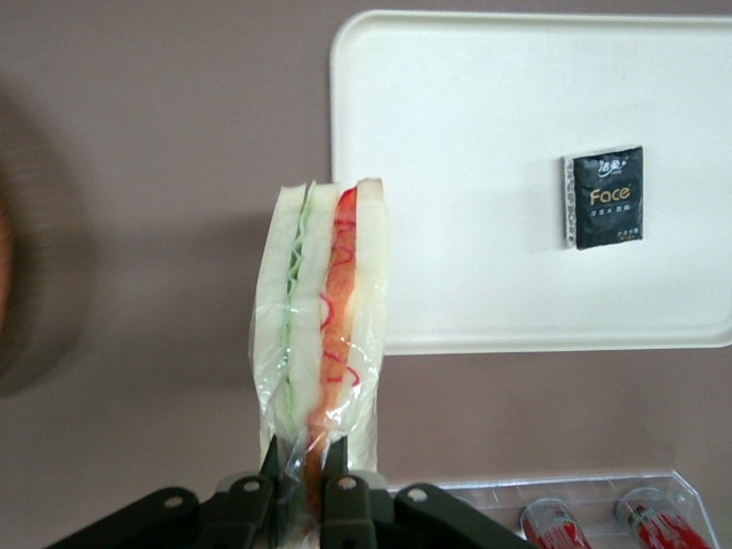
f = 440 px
[request] the camera and the spot at column 231, row 26 more than 7 in apart?
Options: Yes | No
[reply] Yes
[request] Range to the spot at column 551, row 364?
Options: 16.0 in | 9.0 in
[reply] 16.0 in
[request] The spot at column 192, row 272 or the spot at column 490, row 471: which one is nearer the camera?
Options: the spot at column 490, row 471 | the spot at column 192, row 272
[reply] the spot at column 192, row 272
[request] Is the spot at column 328, row 492 farther from the camera than the spot at column 577, row 153, or is it the other way around?
Options: the spot at column 328, row 492 | the spot at column 577, row 153
[reply] the spot at column 577, row 153
[request] What is the Euclidean distance between the spot at column 328, row 492 and the spot at column 551, row 364?
Options: 4.8 in | 8.1 in | 2.8 in | 13.6 in
[reply] 13.6 in
[request] depth of the spot at column 60, row 145
Options: 6.5 in | 13.2 in | 3.2 in
[reply] 13.2 in
